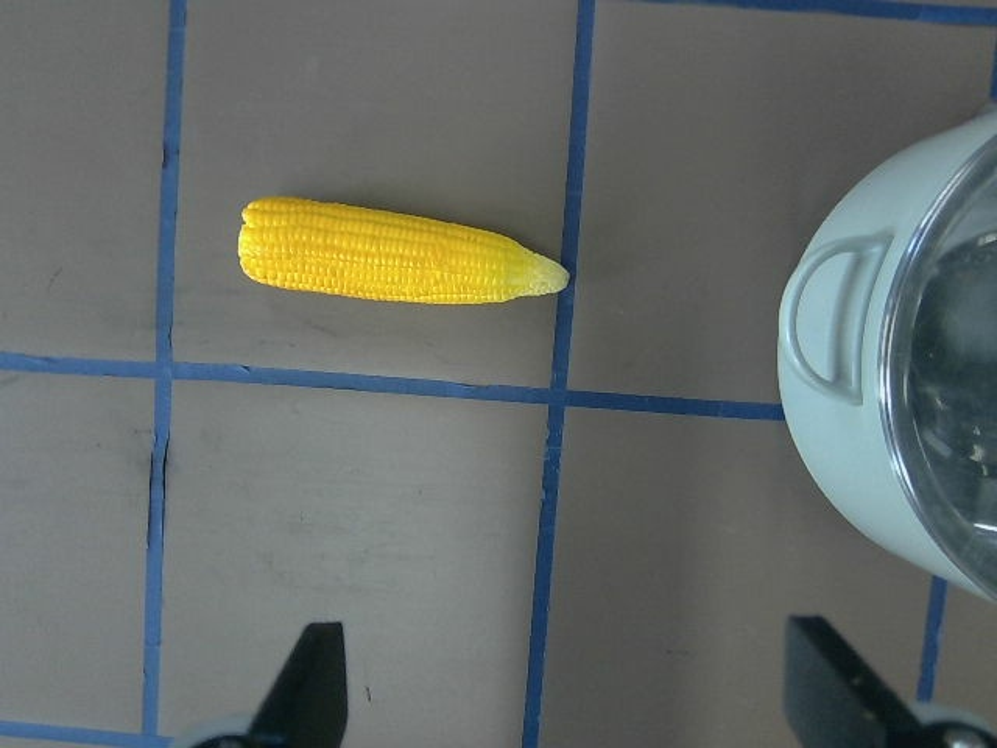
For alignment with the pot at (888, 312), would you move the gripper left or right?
Right
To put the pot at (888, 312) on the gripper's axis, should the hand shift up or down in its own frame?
Up
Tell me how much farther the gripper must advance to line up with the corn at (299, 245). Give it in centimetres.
23.3 cm
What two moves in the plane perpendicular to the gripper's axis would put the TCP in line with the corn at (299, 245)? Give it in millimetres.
Left: 120 mm, then up: 103 mm
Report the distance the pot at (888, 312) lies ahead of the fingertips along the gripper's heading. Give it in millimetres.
138 mm
